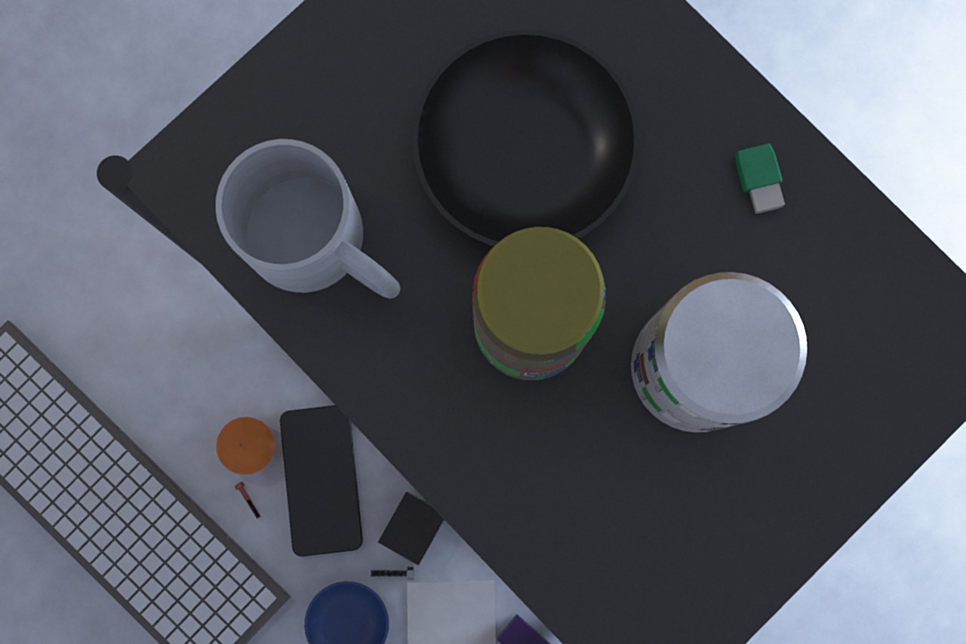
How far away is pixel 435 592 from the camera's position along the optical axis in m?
1.39

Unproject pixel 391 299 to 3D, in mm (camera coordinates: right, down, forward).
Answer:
(-52, -13, 741)

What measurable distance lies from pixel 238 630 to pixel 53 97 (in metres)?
0.63

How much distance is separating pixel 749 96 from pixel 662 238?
0.10 metres

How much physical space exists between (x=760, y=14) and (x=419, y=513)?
0.68m

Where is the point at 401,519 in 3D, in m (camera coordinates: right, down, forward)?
(-0.086, 0.209, 1.369)

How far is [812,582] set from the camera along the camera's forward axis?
4.582 feet

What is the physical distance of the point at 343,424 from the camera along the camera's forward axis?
1.41m

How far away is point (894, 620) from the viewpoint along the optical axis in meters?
1.39

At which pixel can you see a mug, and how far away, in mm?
(296, 219), 742 mm

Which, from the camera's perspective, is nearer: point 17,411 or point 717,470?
point 717,470

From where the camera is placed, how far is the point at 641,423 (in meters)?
0.73

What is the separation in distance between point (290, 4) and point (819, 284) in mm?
912

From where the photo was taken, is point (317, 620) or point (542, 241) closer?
point (542, 241)

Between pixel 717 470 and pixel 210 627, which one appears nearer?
pixel 717 470

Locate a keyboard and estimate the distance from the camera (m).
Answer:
[121, 510], 1.390 m

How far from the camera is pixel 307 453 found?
1.41 m

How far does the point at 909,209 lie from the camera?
1.45 meters

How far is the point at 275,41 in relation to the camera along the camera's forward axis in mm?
760
